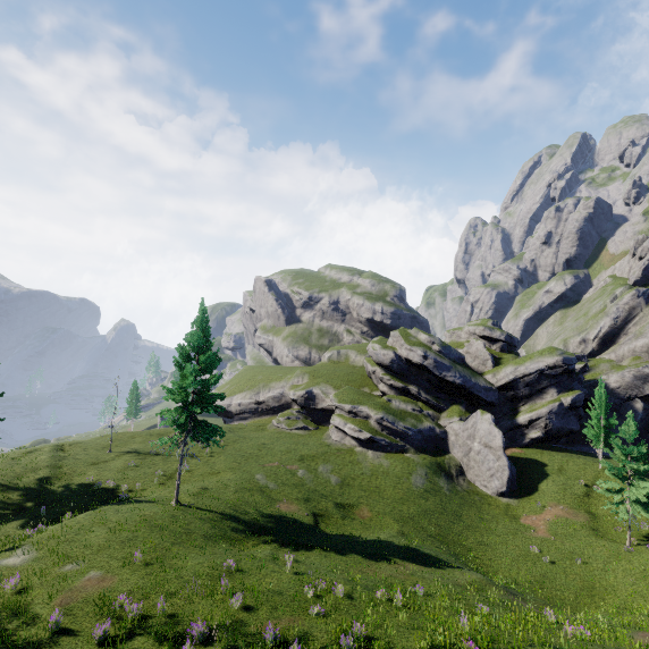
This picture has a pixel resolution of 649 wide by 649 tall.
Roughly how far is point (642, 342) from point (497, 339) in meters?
19.5

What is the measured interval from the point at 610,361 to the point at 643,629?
44199 millimetres

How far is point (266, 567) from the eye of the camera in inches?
839

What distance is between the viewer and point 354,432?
150 ft

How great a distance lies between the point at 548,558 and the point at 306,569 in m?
21.8

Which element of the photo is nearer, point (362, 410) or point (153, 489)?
point (153, 489)

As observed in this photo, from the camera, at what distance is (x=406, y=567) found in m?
25.0

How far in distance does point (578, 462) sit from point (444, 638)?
3868 centimetres

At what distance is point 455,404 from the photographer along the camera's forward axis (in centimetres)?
5098

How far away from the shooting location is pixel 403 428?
46.0 meters

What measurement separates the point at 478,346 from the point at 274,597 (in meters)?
46.8

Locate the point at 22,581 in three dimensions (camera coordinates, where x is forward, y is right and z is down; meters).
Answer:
(17.44, -13.98, 11.91)

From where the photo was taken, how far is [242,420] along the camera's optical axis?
6015 cm

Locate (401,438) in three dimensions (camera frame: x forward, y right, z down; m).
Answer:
(46.13, 9.67, 14.39)

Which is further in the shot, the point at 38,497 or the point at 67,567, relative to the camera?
the point at 38,497

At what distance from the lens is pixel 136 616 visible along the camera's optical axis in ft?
53.1

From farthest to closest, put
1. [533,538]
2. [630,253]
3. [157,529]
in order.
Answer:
1. [630,253]
2. [533,538]
3. [157,529]

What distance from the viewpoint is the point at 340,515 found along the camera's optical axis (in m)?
32.7

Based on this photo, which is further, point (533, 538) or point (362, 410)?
point (362, 410)

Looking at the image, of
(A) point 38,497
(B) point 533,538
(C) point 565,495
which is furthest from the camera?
(C) point 565,495

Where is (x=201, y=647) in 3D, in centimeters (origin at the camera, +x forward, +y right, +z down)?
(1461, -475, 1251)

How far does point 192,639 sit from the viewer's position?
15042 millimetres

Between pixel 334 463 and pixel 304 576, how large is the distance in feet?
69.6
